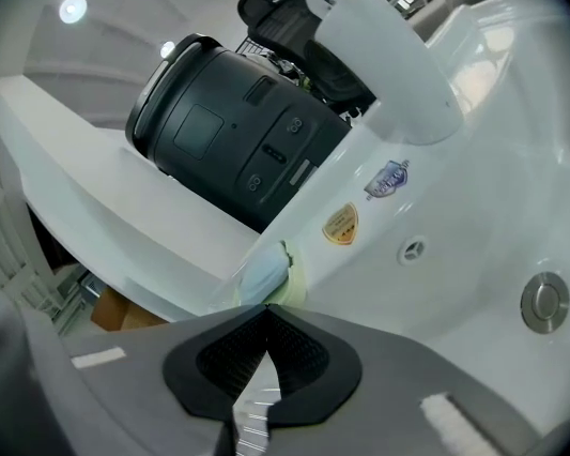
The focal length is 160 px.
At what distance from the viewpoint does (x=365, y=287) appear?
12.5cm

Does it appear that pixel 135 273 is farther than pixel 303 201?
Yes

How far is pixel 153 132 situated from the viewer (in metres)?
0.394

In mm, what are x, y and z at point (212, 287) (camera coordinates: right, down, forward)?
(-156, 130, 319)

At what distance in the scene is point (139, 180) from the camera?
0.323m

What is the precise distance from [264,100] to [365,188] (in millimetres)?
479

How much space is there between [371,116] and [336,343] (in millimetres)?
191

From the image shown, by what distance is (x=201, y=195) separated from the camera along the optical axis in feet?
1.684

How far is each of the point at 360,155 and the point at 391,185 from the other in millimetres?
54

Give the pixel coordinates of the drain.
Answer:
[544, 302]

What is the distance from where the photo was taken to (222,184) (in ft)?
1.625

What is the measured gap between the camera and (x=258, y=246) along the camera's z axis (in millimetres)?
227

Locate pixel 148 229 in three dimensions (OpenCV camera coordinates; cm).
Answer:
(-27.4, 0.3, 26.1)

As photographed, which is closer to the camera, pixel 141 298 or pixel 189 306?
pixel 189 306

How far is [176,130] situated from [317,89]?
0.697 metres

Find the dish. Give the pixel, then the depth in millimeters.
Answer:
(291, 285), 138 millimeters

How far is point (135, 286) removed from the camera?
2.529ft

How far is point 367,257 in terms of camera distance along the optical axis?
4.56 inches

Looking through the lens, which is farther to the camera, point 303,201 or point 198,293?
point 198,293
